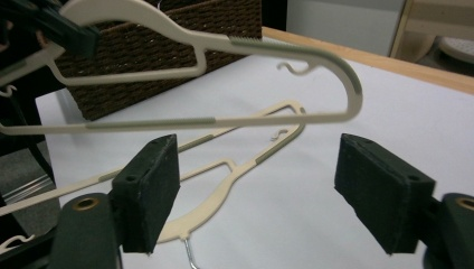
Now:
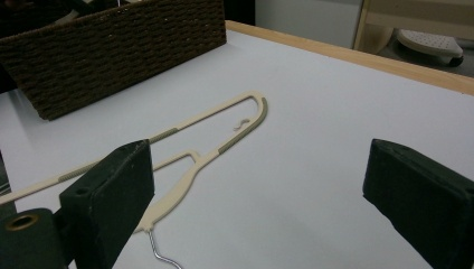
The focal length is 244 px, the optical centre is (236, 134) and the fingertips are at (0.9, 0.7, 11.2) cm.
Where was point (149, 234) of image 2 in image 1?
[185, 243]
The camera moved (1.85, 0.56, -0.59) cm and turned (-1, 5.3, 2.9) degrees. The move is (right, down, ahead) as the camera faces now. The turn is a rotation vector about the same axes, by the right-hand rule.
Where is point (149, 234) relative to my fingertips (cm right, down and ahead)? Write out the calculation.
In image 1: (185, 243)
Lens distortion: small
Without the rotation = (185, 243) rotated by (1, -5.3, -2.9) degrees = (167, 243)
Disparity in x = 167 − 149 = 18 px
Pixels from centre = 167 − 236 = -69 px
Depth = (focal length × move right − pixels from centre × move ahead) / disparity = (244 × 1.85 − (-69) × (-0.59)) / 18 = (451.4 − 40.71) / 18 = 410.69 / 18 = 22.8 cm
Right of the camera ≈ -8.2 cm
Down from the camera ≈ 9.5 cm
Offset = (right, down, depth) − fingertips = (-8.2, 9.5, 22.8) − (0.9, 0.7, 11.2) = (-9.1, 8.8, 11.6) cm
If I closed now, would that point be between the fingertips? no
